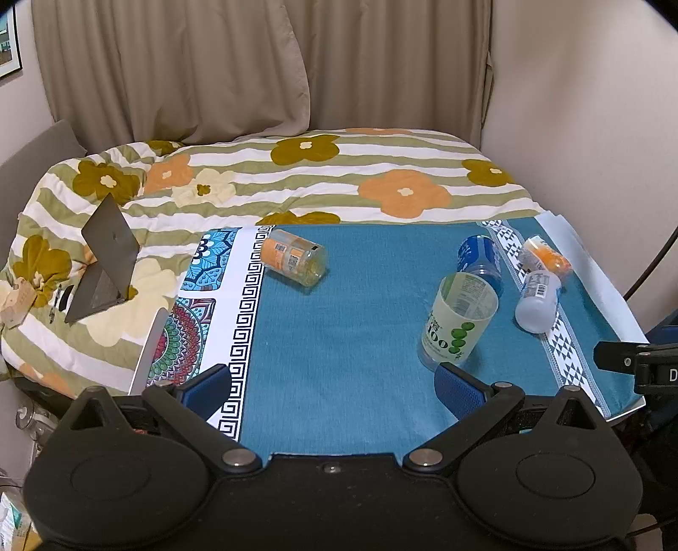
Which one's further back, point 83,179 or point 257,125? Point 257,125.
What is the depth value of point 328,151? 1.113 m.
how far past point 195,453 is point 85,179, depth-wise 0.834 m.
